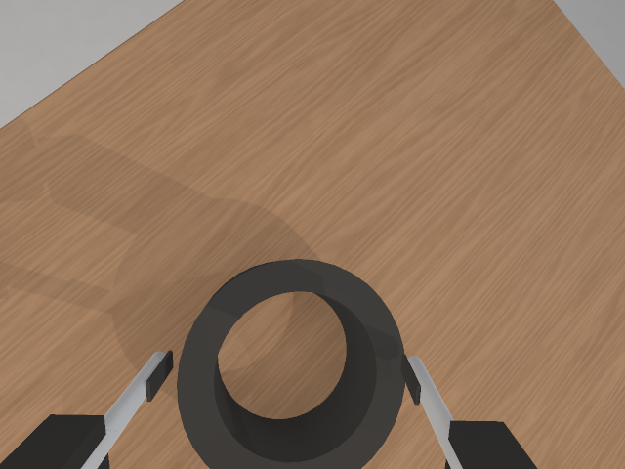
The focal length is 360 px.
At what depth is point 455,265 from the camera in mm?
243

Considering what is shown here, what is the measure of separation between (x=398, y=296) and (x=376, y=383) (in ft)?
0.23

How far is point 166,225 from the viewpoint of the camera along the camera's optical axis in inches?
8.11

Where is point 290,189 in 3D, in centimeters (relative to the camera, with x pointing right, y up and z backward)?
(-1.3, 2.8, -22.3)

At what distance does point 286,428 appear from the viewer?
0.20 m

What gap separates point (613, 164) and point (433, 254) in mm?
171

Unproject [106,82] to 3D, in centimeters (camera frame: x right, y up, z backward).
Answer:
(-11.6, 8.6, -20.6)

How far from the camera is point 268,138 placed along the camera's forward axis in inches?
8.78

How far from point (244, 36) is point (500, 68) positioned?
183 millimetres

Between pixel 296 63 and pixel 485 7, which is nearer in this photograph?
pixel 296 63

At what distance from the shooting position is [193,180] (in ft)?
0.69

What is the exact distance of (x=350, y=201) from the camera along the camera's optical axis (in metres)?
0.23

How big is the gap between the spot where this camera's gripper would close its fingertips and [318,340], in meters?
0.05

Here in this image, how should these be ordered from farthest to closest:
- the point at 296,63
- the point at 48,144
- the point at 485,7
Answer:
the point at 485,7, the point at 296,63, the point at 48,144

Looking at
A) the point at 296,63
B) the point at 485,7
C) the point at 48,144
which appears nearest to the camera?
the point at 48,144

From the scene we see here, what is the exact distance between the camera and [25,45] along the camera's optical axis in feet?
3.38

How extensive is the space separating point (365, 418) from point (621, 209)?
25.8 cm

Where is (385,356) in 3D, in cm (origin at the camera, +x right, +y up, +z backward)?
(3.5, -5.9, -17.7)

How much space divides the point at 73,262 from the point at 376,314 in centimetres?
16.1

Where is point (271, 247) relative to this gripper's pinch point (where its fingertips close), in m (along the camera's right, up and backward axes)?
(-0.013, 0.051, -0.047)

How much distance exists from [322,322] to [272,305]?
0.03 m

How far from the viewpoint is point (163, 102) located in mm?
212

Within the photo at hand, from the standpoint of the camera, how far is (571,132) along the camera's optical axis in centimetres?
27.4

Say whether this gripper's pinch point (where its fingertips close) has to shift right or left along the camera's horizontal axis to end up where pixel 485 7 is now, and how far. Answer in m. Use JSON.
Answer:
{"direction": "right", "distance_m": 0.139}

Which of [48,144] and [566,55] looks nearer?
[48,144]

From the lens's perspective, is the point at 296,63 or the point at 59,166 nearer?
the point at 59,166
